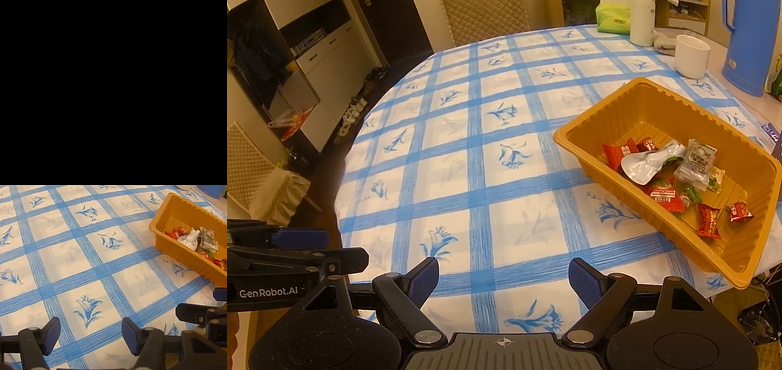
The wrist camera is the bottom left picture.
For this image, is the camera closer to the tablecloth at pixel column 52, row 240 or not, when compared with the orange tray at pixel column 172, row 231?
Yes.
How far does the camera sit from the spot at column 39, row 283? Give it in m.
Depth: 0.312 metres.
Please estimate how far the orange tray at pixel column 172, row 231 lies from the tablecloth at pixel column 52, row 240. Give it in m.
Straight line: 0.295 metres.
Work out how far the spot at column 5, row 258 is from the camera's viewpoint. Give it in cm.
It's roughly 32.8 centimetres from the lens.
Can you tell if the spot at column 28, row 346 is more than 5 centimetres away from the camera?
Yes.
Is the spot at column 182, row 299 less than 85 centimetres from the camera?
Yes.
